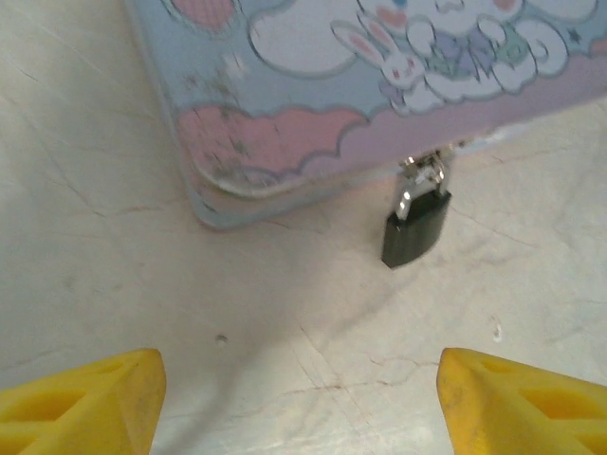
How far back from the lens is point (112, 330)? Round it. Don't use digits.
fourteen centimetres
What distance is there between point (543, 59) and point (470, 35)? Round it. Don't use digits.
three centimetres
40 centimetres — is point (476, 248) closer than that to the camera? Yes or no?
yes
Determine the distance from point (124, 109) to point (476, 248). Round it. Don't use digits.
eighteen centimetres
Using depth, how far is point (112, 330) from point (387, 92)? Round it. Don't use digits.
thirteen centimetres
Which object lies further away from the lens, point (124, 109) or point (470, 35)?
point (124, 109)
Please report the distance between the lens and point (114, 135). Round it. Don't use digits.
fifteen centimetres
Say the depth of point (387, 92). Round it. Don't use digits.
ten centimetres
